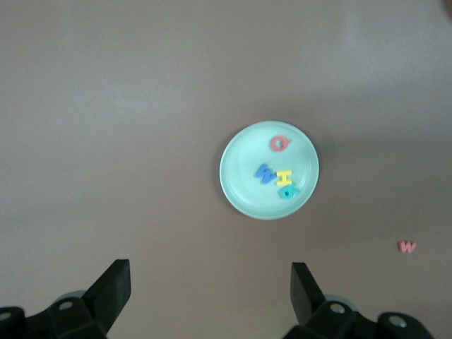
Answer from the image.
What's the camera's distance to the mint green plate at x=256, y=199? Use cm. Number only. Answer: 58.1
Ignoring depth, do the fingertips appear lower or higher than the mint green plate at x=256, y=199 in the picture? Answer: lower
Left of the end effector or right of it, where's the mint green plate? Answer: right
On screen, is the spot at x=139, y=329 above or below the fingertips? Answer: below
